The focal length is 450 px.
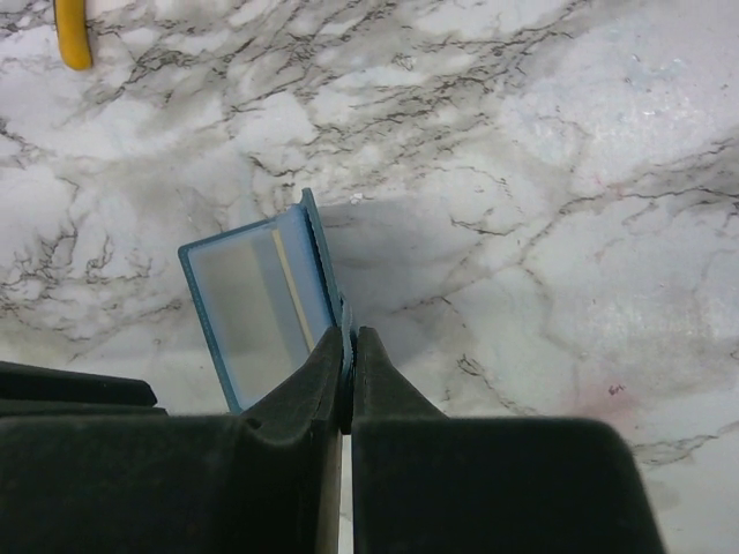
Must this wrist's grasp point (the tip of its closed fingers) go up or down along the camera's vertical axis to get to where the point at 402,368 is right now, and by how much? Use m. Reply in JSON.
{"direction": "down", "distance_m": 0.028}

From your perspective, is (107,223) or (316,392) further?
(107,223)

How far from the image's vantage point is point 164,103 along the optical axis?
248 mm

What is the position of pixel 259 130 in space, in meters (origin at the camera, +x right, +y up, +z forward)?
(-0.060, 0.078, 0.238)

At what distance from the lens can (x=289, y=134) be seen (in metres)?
0.234

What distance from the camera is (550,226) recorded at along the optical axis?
0.691ft

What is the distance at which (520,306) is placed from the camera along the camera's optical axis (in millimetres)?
220

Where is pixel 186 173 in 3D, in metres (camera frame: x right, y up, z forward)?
(-0.104, 0.059, 0.252)

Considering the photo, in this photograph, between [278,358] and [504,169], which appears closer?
[504,169]

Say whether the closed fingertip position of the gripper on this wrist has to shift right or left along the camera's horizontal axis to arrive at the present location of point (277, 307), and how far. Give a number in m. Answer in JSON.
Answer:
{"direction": "left", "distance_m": 0.044}

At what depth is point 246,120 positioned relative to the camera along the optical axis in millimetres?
238

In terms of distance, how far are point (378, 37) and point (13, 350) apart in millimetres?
313

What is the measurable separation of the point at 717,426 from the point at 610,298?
0.252 feet

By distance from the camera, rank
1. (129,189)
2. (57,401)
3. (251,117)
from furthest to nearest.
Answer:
(129,189) > (251,117) > (57,401)

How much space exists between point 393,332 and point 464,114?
0.113 metres

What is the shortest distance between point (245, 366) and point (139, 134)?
5.71 inches

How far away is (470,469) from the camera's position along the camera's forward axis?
0.103 ft

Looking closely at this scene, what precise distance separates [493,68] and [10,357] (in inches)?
14.00

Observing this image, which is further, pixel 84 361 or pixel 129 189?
pixel 84 361

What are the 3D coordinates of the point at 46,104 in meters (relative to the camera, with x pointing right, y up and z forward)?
(-0.195, 0.105, 0.268)

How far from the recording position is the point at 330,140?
229mm

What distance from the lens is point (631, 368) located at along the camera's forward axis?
21.2 cm

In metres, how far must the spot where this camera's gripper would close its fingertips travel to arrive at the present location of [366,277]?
0.089

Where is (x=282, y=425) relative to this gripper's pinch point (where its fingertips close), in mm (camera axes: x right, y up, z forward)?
(-9, -4, -75)

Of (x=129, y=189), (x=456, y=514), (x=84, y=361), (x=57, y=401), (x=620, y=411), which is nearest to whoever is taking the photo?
(x=456, y=514)

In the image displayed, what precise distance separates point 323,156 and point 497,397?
15.1 centimetres

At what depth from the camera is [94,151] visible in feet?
0.870
